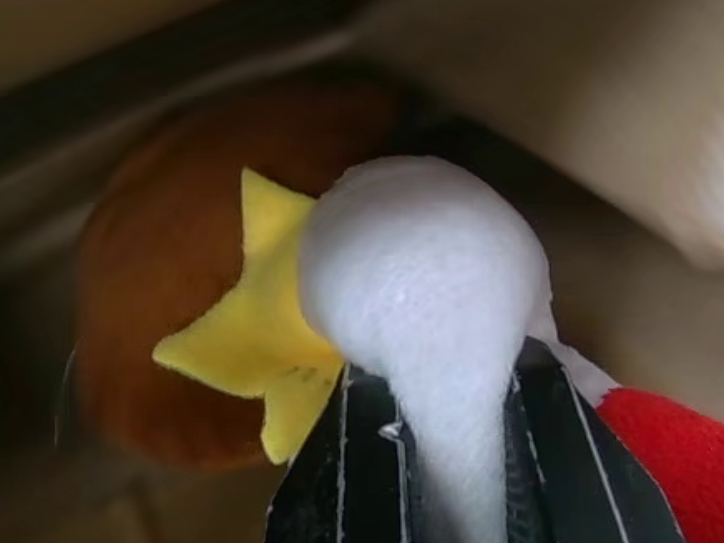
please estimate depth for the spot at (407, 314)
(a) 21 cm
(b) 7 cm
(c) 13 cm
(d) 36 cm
b
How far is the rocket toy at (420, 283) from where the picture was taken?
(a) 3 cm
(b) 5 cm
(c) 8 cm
c
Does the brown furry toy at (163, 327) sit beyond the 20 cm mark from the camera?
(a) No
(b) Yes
a
